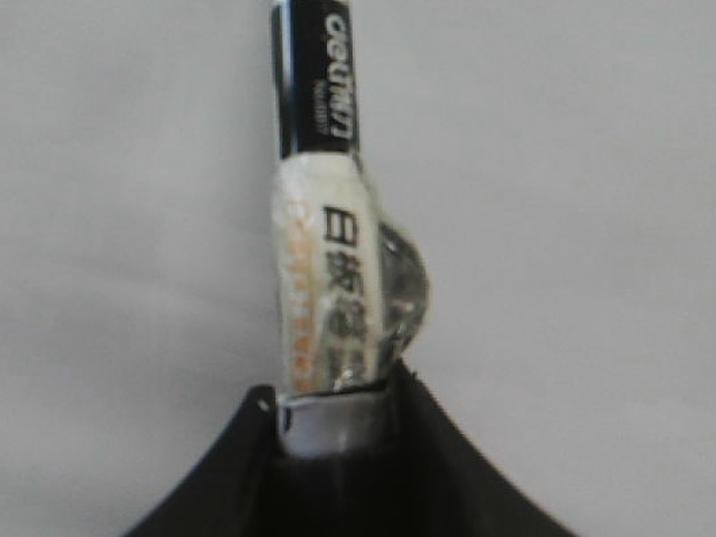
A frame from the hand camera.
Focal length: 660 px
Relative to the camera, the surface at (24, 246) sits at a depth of 8 in.
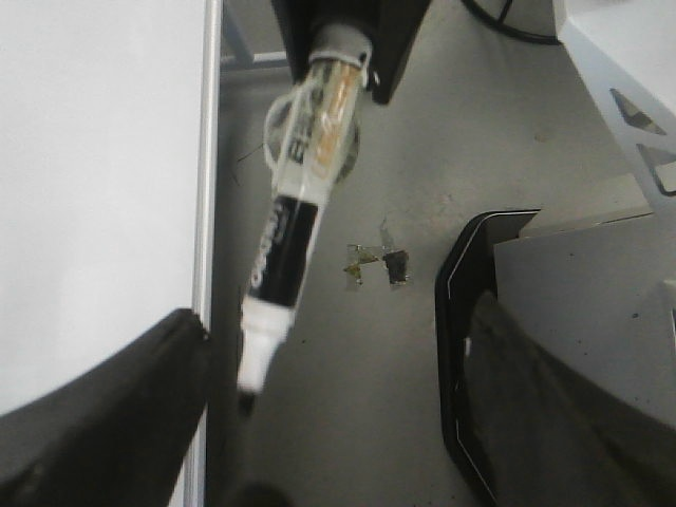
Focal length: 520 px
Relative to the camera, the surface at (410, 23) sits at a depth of 5 in.
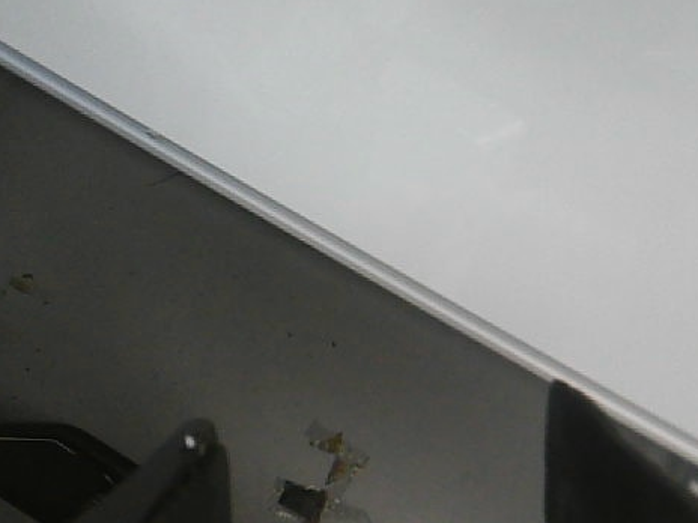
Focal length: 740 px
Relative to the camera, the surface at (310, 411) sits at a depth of 43 in.
